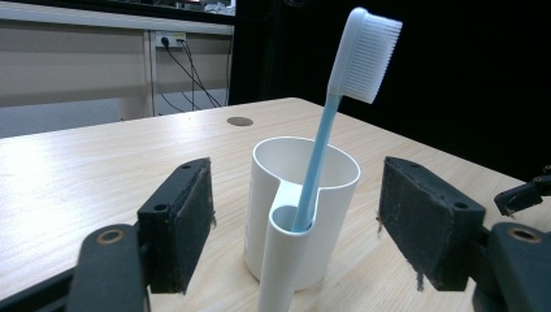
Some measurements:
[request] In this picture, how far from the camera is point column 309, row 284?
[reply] About 8.4 in
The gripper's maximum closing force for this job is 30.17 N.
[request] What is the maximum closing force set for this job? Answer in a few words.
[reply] 30.17 N
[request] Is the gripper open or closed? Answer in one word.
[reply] Open
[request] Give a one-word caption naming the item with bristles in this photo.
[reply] Toothbrush
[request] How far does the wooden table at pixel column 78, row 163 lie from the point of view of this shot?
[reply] About 12.7 in
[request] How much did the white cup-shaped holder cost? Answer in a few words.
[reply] Can't tell from the photo
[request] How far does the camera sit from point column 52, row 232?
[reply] About 9.0 in
